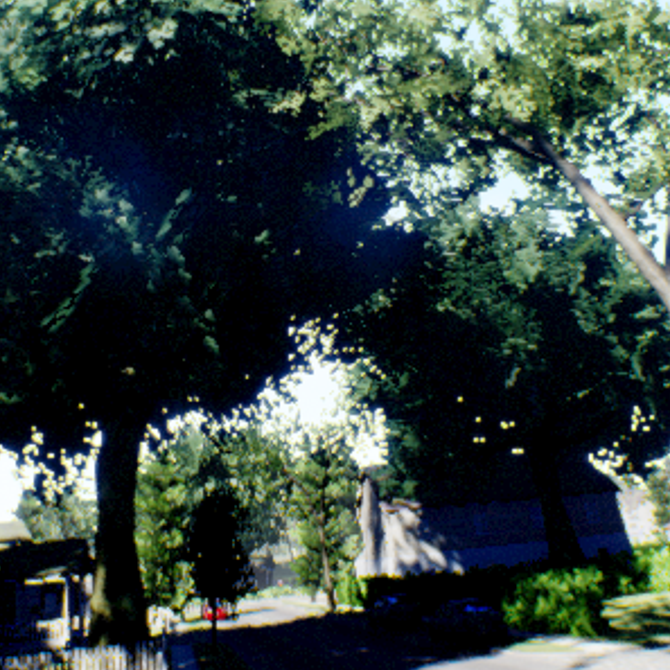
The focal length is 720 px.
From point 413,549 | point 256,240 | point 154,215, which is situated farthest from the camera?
point 413,549

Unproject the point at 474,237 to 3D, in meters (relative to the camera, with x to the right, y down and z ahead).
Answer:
(8.82, -6.77, 48.28)

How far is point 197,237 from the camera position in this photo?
79.4 feet

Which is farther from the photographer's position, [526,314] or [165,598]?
[165,598]

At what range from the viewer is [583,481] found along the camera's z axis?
7023cm

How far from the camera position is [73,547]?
1926 inches

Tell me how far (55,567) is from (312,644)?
17268mm

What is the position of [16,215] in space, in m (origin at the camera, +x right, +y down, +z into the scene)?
(-9.39, -3.56, 19.90)

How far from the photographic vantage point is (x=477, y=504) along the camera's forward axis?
6623 cm

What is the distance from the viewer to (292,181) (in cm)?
3544

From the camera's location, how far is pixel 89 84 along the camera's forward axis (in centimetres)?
2120

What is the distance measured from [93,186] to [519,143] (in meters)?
13.9

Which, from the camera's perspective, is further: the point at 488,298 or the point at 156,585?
the point at 156,585

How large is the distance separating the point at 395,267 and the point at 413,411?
22872 millimetres

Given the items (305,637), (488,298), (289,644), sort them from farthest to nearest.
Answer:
(488,298) > (305,637) > (289,644)

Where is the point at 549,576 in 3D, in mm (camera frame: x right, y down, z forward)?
(8736, 9750, 34368)

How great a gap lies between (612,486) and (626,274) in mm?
26819

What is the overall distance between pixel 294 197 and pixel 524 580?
2042cm

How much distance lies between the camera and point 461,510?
66218mm

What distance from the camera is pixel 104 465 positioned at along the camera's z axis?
30.8 metres

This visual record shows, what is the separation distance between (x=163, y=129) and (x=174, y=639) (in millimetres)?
38731

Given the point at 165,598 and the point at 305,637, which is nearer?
the point at 305,637

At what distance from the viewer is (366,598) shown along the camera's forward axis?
2446 inches
